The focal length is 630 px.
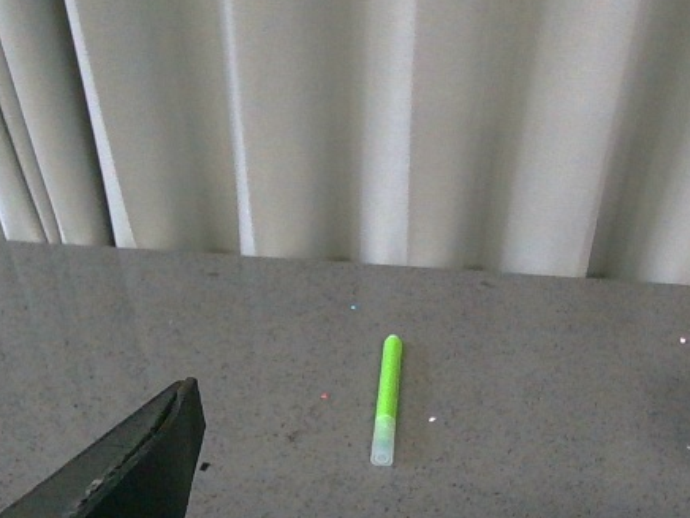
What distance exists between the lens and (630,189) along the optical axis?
643 mm

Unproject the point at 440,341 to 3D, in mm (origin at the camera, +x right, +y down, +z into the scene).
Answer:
(87, 74, 564)

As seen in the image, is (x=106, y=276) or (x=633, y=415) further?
(x=106, y=276)

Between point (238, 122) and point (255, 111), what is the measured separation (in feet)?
0.07

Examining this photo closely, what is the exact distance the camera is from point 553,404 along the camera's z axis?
0.49 metres

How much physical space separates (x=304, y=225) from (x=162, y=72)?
206mm

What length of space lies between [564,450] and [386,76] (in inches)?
14.06

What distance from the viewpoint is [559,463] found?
43.7cm

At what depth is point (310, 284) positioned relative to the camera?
0.65 m

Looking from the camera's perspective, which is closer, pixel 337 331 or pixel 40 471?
pixel 40 471

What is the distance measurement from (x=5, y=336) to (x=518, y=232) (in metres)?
0.50

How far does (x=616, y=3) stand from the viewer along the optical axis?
51.4 cm

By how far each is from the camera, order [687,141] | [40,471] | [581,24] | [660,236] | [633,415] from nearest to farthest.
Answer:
[40,471]
[633,415]
[581,24]
[687,141]
[660,236]

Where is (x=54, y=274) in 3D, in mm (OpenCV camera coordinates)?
(-296, 17, 669)

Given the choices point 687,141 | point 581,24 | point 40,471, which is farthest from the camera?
point 687,141

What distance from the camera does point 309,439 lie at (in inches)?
18.18

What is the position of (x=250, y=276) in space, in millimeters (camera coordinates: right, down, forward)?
(-97, 18, 667)

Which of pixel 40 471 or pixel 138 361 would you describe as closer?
pixel 40 471

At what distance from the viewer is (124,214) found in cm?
68.2

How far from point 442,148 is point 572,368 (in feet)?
0.79

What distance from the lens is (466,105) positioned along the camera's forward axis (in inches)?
23.29

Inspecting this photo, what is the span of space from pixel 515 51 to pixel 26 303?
51.7 cm

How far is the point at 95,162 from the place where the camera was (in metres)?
0.69
